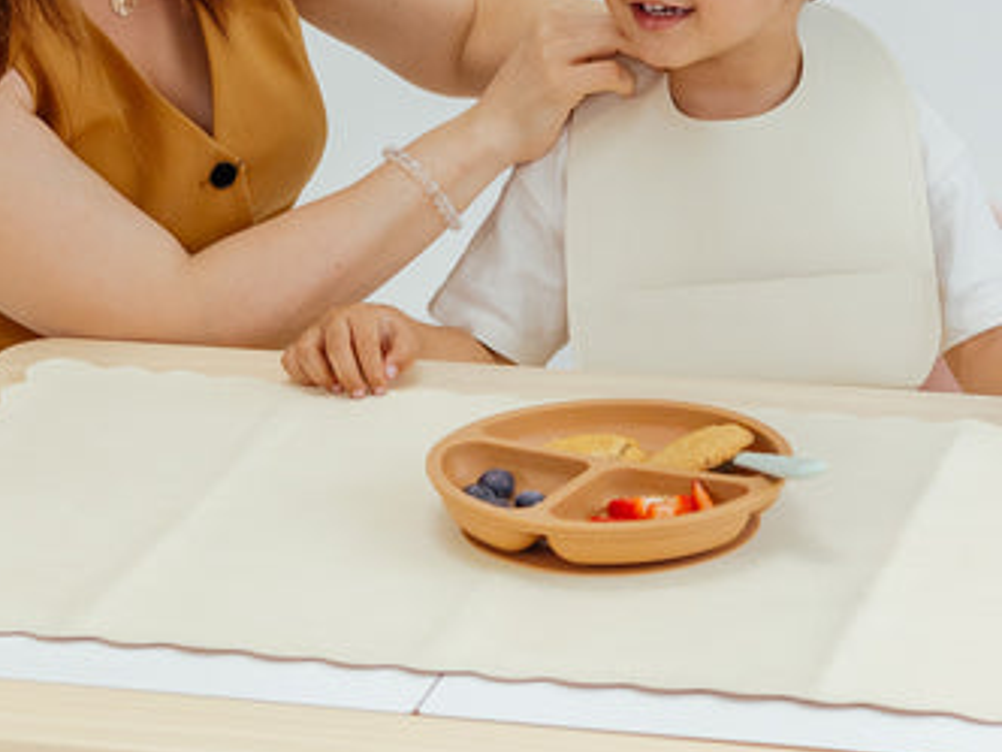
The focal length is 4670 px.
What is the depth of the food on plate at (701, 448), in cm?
244.8
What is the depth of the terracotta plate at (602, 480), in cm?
241.9
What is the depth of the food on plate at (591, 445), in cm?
247.7
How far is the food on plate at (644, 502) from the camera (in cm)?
239.2
